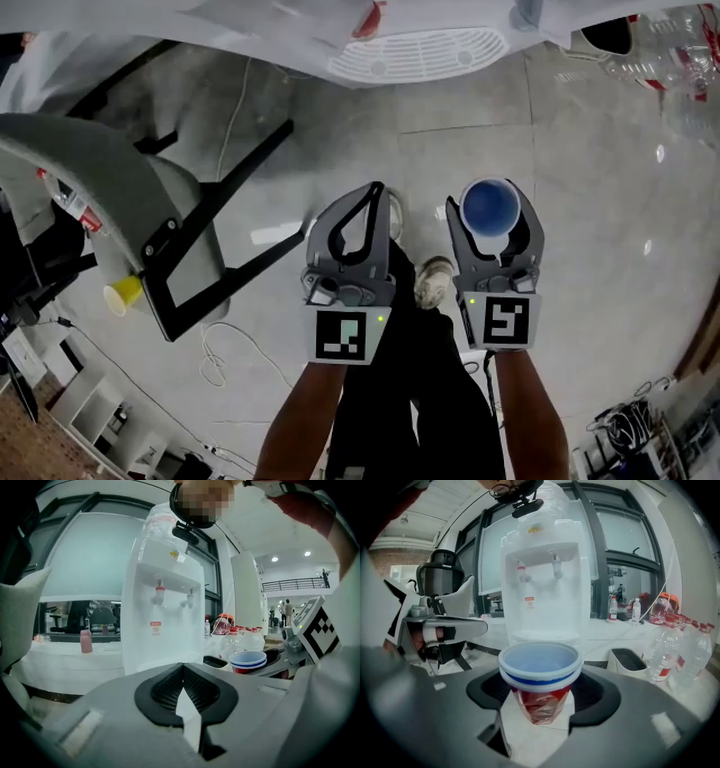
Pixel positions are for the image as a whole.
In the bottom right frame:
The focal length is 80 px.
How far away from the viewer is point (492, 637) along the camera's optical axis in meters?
0.807

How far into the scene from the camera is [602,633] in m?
0.539

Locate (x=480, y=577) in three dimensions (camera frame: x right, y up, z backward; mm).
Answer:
(-971, 724, -1104)

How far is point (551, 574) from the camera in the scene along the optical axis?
0.844 ft

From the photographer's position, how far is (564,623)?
28.3cm

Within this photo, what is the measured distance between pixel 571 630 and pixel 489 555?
5.051 feet

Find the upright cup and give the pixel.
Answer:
(539, 674)

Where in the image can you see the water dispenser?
[546, 587]

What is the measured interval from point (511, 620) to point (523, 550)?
0.816ft

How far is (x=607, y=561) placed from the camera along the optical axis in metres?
0.630

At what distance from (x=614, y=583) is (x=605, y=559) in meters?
0.301

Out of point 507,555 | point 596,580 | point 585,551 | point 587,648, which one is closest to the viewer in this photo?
point 585,551

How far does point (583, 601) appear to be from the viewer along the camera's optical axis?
227mm

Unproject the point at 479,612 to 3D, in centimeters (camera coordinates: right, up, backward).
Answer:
(-99.3, 16.2, -119.4)

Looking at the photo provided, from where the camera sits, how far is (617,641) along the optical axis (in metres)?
0.499

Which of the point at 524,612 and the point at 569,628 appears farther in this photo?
the point at 524,612

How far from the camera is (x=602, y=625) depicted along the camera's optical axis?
612 mm

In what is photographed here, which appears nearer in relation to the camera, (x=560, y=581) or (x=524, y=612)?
(x=560, y=581)

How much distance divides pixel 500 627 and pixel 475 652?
1.972ft
